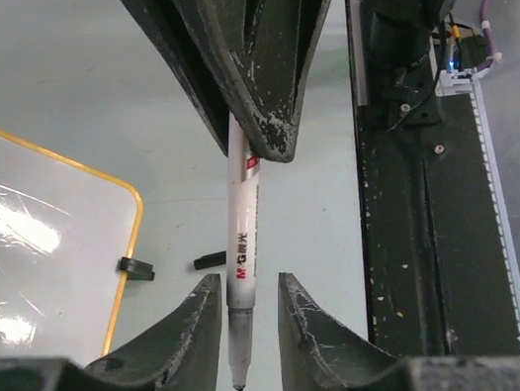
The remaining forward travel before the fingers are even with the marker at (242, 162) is 2.1 cm.
